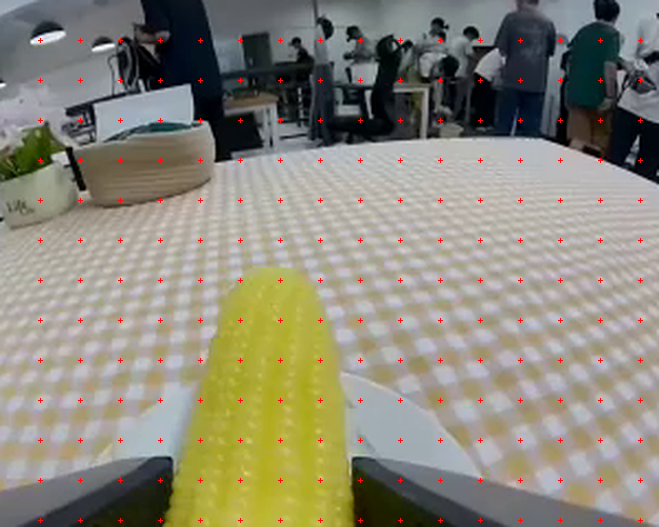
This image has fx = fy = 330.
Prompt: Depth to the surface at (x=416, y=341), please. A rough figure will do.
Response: 20cm

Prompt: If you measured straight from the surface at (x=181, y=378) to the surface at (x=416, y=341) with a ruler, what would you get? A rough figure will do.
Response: 14cm

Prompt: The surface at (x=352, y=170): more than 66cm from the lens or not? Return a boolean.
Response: False

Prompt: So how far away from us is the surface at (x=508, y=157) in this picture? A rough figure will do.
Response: 62cm

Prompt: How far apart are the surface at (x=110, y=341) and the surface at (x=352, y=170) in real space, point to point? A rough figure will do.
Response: 42cm

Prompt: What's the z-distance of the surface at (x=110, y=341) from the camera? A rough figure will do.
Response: 18cm

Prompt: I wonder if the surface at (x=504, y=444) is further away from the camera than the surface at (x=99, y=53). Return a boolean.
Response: False

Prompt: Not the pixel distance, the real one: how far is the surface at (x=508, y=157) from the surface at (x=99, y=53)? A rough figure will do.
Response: 720cm

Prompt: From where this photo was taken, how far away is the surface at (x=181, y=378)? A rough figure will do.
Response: 17cm

